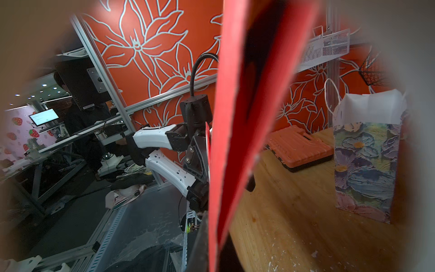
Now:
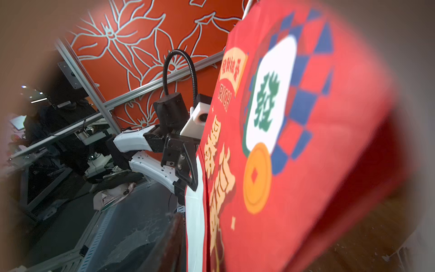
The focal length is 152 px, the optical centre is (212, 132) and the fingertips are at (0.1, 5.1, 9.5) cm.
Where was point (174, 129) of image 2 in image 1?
[198, 129]
